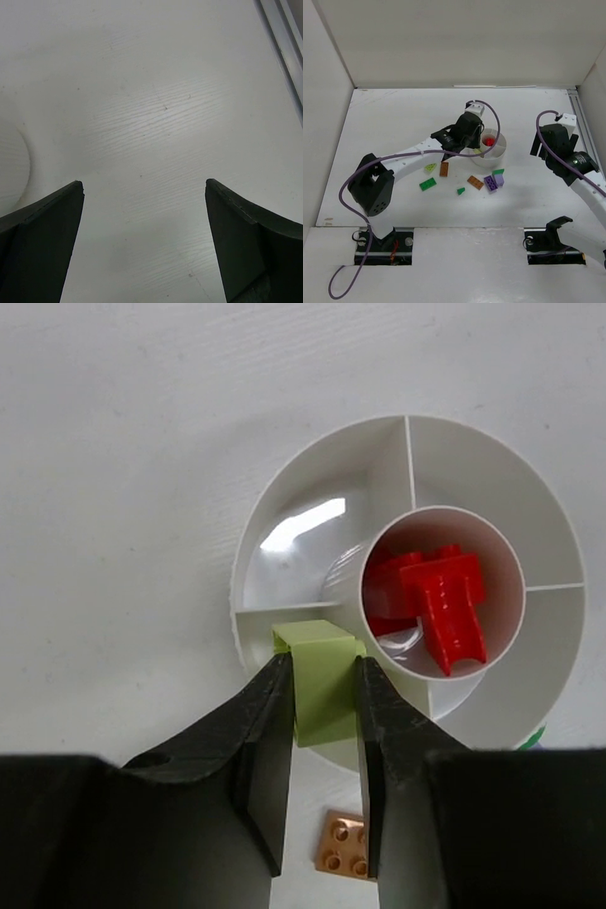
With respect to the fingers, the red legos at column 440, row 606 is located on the right.
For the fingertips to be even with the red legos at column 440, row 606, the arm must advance 29 mm.
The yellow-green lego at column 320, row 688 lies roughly 9 mm from the fingertips.
